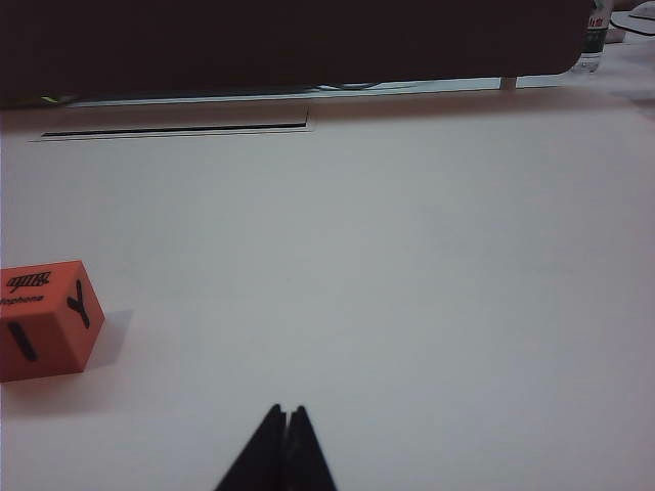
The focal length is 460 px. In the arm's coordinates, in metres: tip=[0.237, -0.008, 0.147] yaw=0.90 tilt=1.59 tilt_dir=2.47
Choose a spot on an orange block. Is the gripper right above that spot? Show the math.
Orange block: at (47, 318)
Where the gripper would land: below the image
Error right in the image ≈ -0.158 m
Error up in the image ≈ 0.139 m
Image right, in the arm's axes = (cos(yaw), sin(yaw)) = (cos(0.90), sin(0.90)) = (0.622, 0.783)
Image up, in the arm's axes = (-sin(yaw), cos(yaw)) = (-0.783, 0.622)
Move = error right × image right + error up × image up = -0.158 × (0.622, 0.783) + 0.139 × (-0.783, 0.622) = (-0.207, -0.037) m
New position = tip + move = (0.237, -0.008) + (-0.207, -0.037) = (0.030, -0.045) m
Length of the move = √((-0.207)² + (-0.037)²) = 0.210 m
Lined up (within 0.02 m)? 0.210 ≥ 0.02, so no
